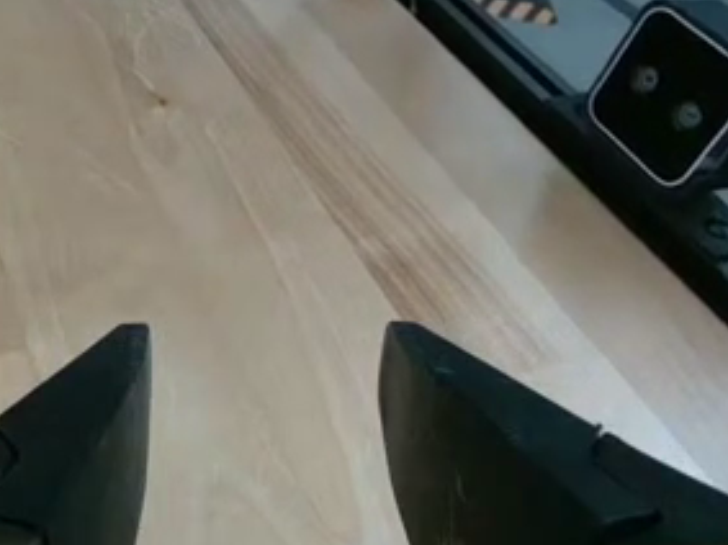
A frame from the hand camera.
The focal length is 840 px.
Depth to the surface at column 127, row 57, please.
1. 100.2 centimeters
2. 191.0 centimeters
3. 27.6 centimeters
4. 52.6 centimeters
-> 3
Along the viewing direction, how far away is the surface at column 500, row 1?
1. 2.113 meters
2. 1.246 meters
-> 1
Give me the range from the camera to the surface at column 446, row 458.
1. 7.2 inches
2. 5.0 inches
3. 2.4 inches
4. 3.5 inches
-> 4
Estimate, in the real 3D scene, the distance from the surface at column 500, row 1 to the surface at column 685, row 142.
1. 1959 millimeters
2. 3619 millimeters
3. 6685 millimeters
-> 1
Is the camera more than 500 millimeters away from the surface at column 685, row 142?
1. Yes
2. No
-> 2
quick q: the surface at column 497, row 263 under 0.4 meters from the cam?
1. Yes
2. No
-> 1
